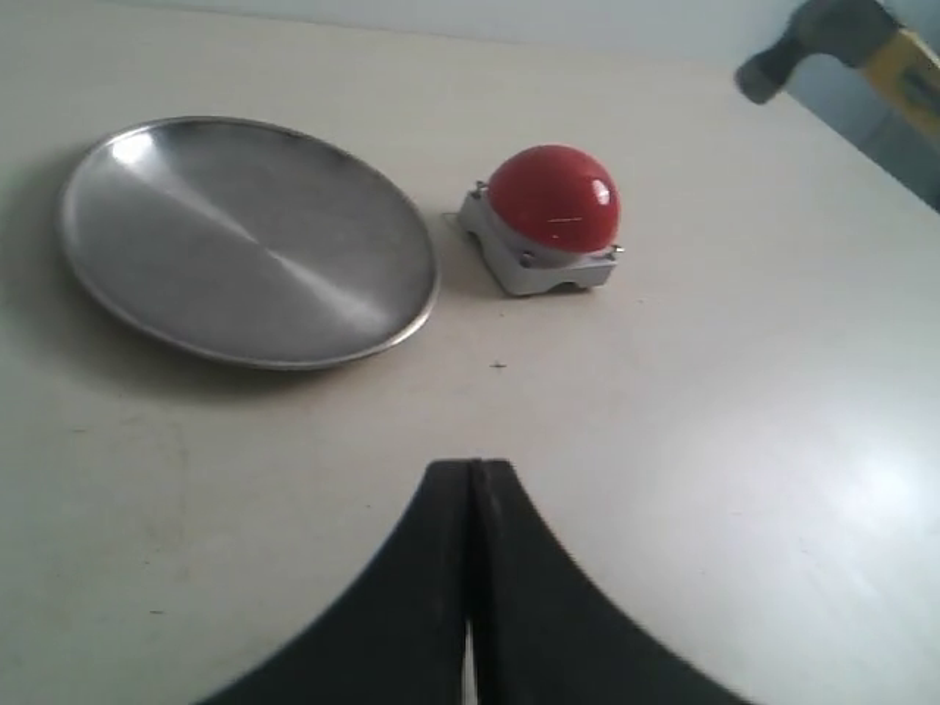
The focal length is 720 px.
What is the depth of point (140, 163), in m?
0.381
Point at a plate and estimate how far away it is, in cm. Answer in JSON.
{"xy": [243, 243], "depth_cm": 37.5}
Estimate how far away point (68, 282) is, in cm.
32.0
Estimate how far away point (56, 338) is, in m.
0.298
